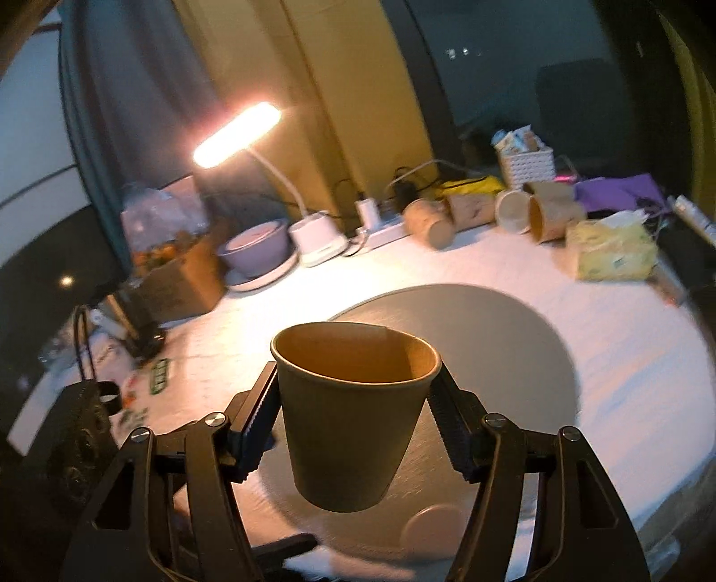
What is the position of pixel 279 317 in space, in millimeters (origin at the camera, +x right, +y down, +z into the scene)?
(-117, 39, 417)

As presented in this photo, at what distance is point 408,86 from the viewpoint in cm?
39.9

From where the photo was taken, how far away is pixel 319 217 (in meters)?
0.550

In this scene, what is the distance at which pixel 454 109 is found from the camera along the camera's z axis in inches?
18.62

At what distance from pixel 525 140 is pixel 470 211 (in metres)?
0.192

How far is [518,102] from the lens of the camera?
1.480 ft

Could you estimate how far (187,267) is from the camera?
46.0 centimetres

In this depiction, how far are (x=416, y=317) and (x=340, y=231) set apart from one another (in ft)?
1.096

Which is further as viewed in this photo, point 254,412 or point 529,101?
point 529,101

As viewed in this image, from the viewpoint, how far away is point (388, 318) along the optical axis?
0.329 meters

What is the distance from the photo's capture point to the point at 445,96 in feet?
1.498

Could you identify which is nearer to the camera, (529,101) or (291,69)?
(291,69)

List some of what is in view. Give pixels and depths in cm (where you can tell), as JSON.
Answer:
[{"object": "round grey mat", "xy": [514, 340], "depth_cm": 22.8}, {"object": "desk", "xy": [625, 340]}, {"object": "cup", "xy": [353, 417], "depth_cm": 7.9}]

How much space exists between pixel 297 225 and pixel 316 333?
1.558ft

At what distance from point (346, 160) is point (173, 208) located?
0.403m

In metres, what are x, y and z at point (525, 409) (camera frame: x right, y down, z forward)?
(0.133, 0.091, 0.171)

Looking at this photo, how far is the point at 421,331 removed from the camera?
11.40 inches

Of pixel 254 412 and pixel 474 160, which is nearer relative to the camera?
pixel 254 412
